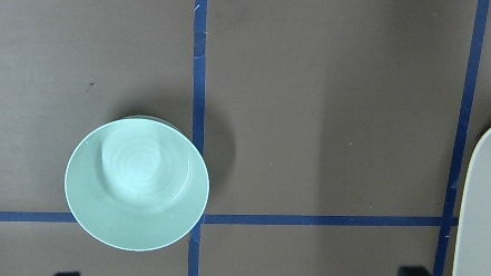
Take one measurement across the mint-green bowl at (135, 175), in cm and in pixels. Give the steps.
Real size: about 11.6 cm
Opposite edges: (87, 135), (185, 233)
Apparent size = sqrt((185 - 87)^2 + (233 - 135)^2) = 139 px
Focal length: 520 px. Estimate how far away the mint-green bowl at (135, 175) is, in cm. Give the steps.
Distance = focal length * real size / apparent size = 520 * 11.6 / 139 = 43.4 cm
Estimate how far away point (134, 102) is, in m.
0.45
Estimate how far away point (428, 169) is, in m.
0.47
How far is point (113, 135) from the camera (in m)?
0.46
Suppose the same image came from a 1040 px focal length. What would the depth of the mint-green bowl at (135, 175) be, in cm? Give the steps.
Distance = focal length * real size / apparent size = 1040 * 11.6 / 139 = 86.8 cm
